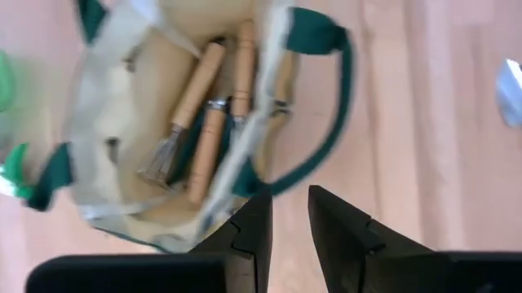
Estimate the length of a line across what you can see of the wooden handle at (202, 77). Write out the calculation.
True span ~ 9.2 cm
Edge pixels: (179, 125), (219, 44)
Span in the image = sqrt((219 - 179)**2 + (125 - 44)**2) = 90 px
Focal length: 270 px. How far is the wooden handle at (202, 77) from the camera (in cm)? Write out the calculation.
Depth = focal length * true span / span in the image = 270 * 9.2 / 90 = 27.6 cm
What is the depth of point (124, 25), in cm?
17.1
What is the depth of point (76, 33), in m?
0.311
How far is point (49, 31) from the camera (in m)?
0.312
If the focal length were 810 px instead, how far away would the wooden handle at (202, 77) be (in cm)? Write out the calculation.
Depth = focal length * true span / span in the image = 810 * 9.2 / 90 = 82.8 cm
